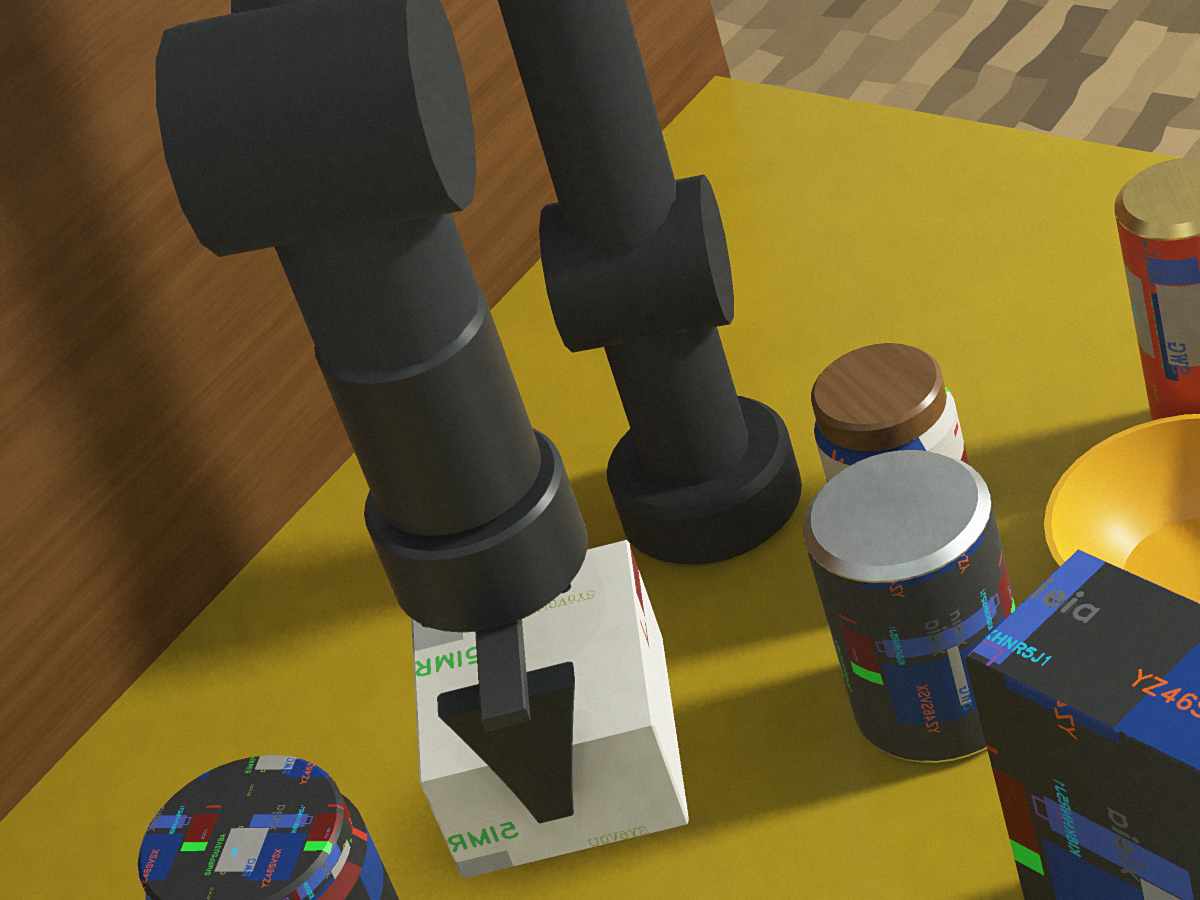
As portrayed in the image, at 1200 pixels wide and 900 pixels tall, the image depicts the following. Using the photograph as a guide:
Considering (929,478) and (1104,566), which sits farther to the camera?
(929,478)

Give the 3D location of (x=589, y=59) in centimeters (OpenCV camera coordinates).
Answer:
(-0.4, -15.5, 116.2)

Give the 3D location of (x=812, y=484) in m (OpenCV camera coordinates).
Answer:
(0.096, 0.016, 1.325)

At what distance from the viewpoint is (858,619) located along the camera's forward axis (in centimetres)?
113.0

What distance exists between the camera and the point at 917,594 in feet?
3.649

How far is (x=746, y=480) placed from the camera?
1.284 metres

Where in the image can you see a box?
(606, 725)

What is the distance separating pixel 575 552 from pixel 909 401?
34.8cm

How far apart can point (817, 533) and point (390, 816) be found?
9.23 inches

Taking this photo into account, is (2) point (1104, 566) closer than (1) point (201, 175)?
No

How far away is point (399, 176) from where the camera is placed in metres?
0.764

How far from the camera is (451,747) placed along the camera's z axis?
896 millimetres

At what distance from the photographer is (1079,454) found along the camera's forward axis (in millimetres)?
1294

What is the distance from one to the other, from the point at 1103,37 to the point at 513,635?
209.2 cm

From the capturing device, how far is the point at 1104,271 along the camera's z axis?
4.551 feet

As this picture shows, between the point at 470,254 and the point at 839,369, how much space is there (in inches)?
11.98

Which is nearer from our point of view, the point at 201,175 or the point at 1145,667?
the point at 201,175

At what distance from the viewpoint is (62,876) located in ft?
4.121
